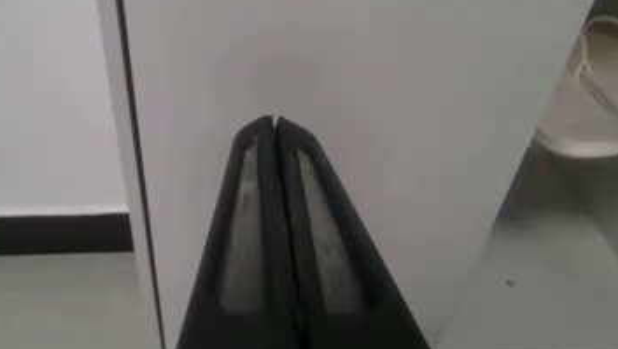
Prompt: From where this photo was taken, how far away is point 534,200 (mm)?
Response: 670mm

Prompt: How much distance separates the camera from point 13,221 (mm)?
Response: 638mm

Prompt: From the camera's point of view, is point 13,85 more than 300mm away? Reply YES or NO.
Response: YES

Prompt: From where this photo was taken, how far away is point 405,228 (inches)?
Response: 14.8in

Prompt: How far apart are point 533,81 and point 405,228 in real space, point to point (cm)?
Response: 11.7cm

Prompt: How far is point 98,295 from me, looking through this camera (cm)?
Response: 65.2cm

